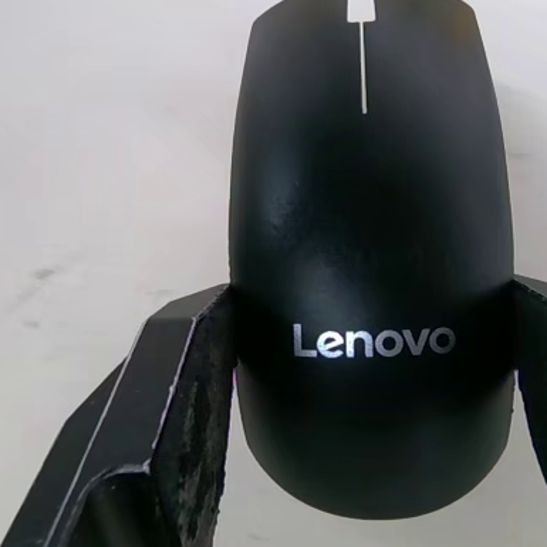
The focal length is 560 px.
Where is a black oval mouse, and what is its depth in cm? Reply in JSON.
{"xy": [374, 252], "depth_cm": 8.7}
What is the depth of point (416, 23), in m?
0.10
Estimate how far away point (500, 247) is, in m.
0.10
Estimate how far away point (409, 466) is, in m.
0.09
